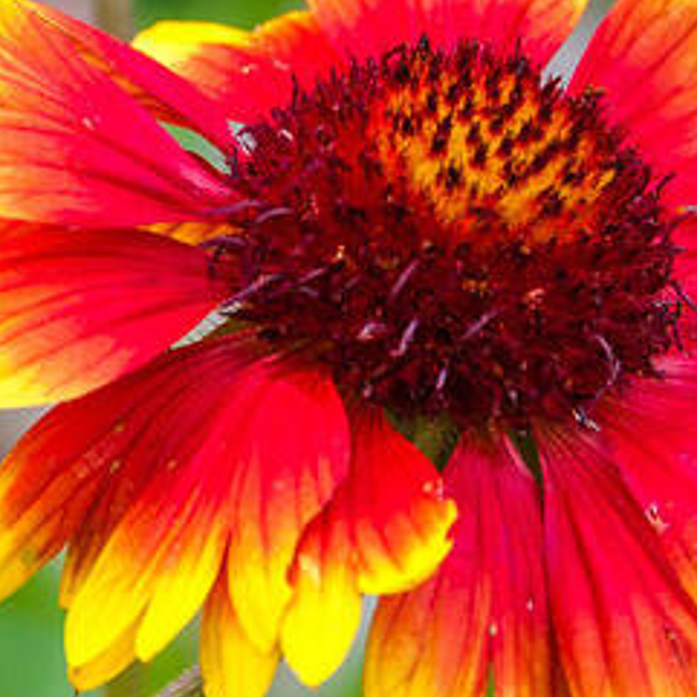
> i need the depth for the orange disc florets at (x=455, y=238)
21.5 centimetres
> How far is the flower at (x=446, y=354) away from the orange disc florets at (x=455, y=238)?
1.0 centimetres
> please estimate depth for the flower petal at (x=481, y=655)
19.3 centimetres
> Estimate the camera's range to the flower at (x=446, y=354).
20.7 centimetres
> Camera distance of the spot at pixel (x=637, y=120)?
22.7 centimetres
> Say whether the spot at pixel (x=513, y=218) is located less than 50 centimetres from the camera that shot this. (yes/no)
yes
